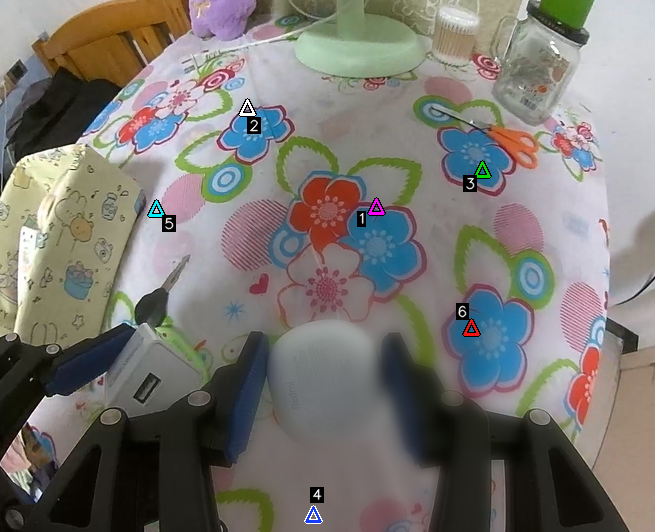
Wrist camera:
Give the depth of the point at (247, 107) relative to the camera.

about 11.8 in

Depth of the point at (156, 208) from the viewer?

about 10.3 in

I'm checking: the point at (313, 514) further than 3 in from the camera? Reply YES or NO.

YES

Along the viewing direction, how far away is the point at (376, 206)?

about 9.6 in

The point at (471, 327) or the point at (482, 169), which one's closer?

the point at (471, 327)

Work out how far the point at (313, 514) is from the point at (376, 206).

about 9.6 in

